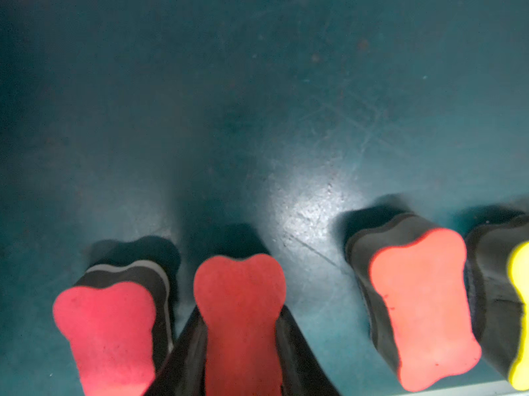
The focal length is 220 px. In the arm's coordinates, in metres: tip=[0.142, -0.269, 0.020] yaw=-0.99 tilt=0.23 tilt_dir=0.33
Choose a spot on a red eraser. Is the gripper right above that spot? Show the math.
Red eraser: at (239, 287)
Where the gripper would land: (242, 317)
Error right in the picture ≈ -0.001 m
Error up in the picture ≈ 0.022 m
Picture right, in the arm's axes = (cos(yaw), sin(yaw)) = (cos(-0.99), sin(-0.99)) = (0.549, -0.836)
Picture up, in the arm's axes = (-sin(yaw), cos(yaw)) = (0.836, 0.549)
Move = error right * picture right + error up * picture up = -0.001 * (0.549, -0.836) + 0.022 * (0.836, 0.549) = (0.018, 0.013) m
New position = tip + move = (0.142, -0.269) + (0.018, 0.013) = (0.160, -0.256) m
Length of the move = sqrt(0.018^2 + 0.013^2) = 0.022 m
Lined up (within 0.02 m)? 0.022 >= 0.02, so no
